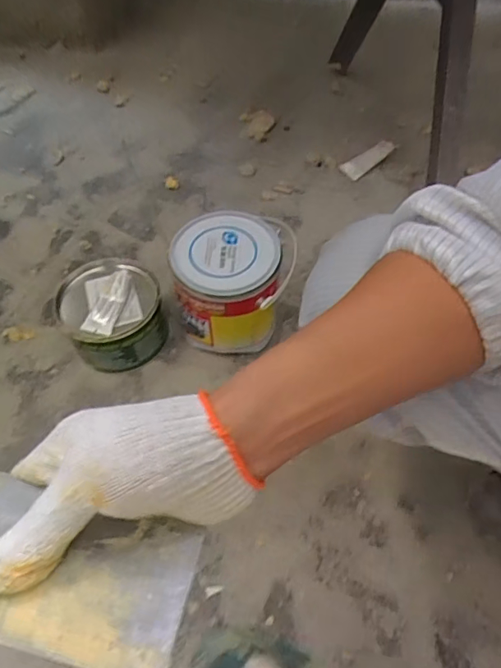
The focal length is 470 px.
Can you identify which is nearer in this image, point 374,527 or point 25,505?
point 25,505

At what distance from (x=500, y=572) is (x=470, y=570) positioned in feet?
0.118

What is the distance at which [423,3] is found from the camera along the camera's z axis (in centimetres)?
137.0

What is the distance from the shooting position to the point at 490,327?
26.4cm

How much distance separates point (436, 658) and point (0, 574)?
51.6 centimetres

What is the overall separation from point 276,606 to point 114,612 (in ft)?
1.305

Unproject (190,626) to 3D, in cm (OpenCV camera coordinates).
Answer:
(-7.0, 34.3, 54.9)

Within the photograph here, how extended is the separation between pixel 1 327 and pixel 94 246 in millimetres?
224

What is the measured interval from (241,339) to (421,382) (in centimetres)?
45.2

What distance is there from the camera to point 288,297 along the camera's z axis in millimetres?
822

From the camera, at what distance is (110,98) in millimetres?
1206

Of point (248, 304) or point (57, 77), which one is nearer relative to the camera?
point (248, 304)

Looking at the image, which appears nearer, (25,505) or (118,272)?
(25,505)

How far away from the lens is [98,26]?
48.54 inches

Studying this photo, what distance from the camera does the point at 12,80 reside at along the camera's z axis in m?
1.174

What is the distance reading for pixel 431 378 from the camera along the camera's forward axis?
0.273 meters

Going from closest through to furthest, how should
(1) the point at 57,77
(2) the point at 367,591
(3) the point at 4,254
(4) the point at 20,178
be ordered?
1. (2) the point at 367,591
2. (3) the point at 4,254
3. (4) the point at 20,178
4. (1) the point at 57,77

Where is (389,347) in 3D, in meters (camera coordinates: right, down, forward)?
(0.077, 0.008, 0.260)

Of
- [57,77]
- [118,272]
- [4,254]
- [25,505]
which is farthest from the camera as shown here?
[57,77]

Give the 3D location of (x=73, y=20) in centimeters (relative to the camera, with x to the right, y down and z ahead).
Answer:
(-46.4, -82.3, 122.9)

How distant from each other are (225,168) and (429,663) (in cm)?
88.6

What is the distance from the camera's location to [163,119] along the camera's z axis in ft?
3.556

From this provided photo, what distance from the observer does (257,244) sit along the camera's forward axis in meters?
0.668
